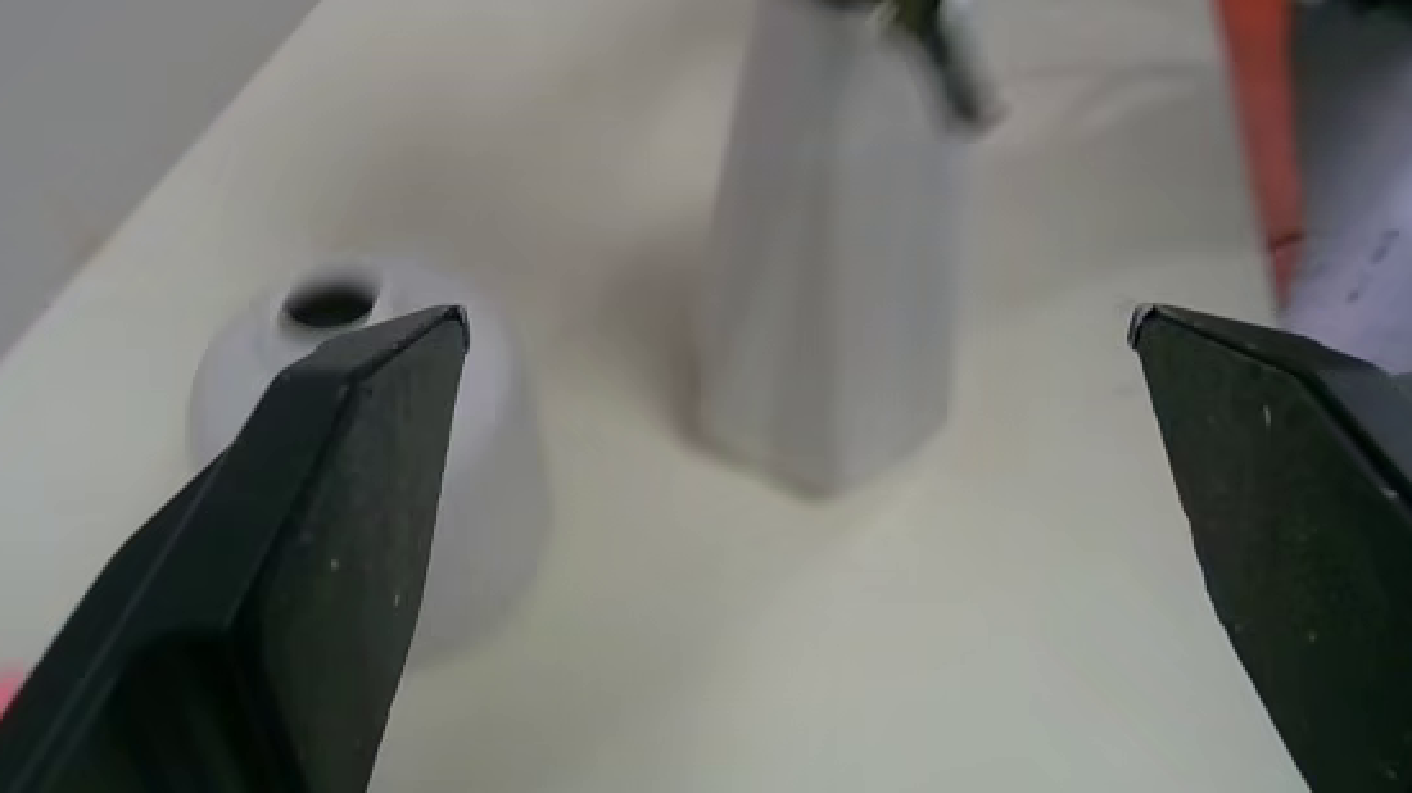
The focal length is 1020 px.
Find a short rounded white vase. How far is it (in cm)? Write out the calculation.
Pixel: (830, 286)
Opposite edges: (715, 213), (960, 232)
Apparent span = √((960 − 715)² + (232 − 213)²) = 246 px
True span ≈ 5.6 cm
Distance from the camera = focal length × true span ÷ apparent span = 1020 × 5.6 ÷ 246 = 23.2 cm
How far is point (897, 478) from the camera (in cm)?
28.0
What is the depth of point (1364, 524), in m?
0.07
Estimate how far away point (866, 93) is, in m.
0.19
